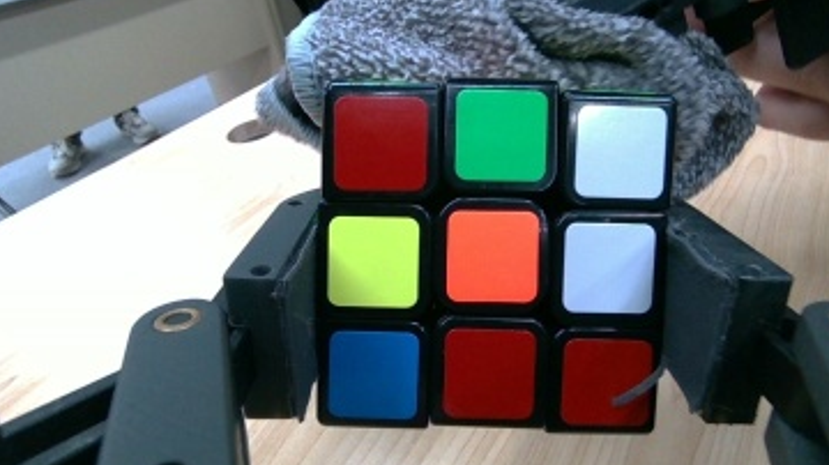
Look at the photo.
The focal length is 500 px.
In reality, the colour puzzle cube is 2.3 inches wide.
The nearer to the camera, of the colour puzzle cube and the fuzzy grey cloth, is the colour puzzle cube.
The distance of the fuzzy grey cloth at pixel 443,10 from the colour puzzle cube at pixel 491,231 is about 2.6 inches.
